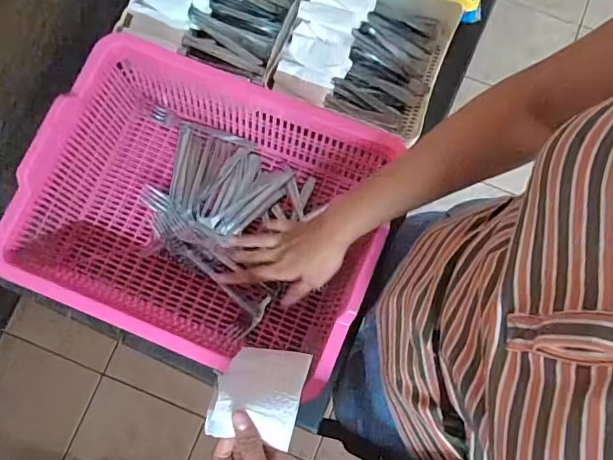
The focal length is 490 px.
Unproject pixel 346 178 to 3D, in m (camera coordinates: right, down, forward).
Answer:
(0.052, -0.067, 0.648)

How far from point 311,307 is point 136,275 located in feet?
0.753

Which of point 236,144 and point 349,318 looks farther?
point 236,144

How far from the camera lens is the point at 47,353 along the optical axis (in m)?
1.248

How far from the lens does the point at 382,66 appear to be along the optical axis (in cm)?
68.9

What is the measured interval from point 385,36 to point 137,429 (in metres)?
1.067

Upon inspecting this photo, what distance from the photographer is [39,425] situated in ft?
4.067

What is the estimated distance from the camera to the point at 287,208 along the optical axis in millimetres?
636

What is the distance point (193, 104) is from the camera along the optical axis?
626mm

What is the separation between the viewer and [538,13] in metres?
1.518

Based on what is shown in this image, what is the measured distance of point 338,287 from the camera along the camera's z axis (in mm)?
609

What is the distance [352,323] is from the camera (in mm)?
506

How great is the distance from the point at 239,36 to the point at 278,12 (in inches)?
2.65

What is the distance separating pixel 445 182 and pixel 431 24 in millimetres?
358

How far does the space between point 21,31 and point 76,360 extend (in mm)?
866

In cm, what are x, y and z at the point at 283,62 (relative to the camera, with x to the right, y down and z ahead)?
(-3.0, -21.7, 64.5)

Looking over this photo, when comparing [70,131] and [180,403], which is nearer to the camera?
[70,131]

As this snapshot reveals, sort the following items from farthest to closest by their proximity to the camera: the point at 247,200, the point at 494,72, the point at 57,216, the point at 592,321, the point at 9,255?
the point at 494,72
the point at 247,200
the point at 57,216
the point at 9,255
the point at 592,321

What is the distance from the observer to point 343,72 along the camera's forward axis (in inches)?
25.13

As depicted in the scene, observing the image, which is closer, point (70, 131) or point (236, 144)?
point (70, 131)

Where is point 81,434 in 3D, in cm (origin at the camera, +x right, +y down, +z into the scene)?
(-55.9, 50.6, 115.5)

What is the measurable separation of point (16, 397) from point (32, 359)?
0.106 meters

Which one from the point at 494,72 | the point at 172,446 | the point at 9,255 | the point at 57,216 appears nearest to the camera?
the point at 9,255
